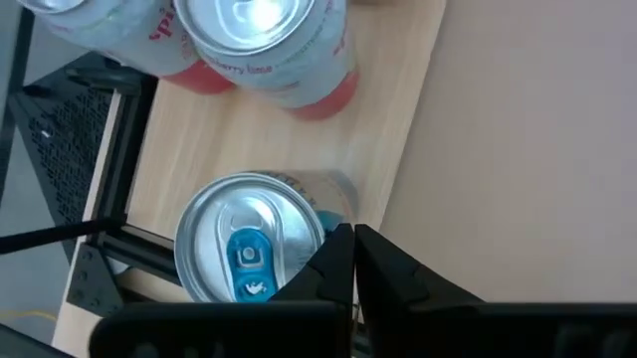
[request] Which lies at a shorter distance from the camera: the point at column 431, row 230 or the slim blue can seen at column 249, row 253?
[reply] Looks like the slim blue can seen at column 249, row 253.
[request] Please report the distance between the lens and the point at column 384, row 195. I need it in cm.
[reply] Around 21.7 centimeters.
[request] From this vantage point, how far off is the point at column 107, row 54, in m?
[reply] I'd say 0.152 meters.
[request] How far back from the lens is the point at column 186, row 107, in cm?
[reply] Roughly 24.8 centimeters from the viewpoint.
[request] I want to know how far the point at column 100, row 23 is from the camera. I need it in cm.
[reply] It's roughly 13.2 centimeters from the lens.
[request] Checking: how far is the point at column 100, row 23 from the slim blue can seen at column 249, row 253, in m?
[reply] Close to 0.116 meters.
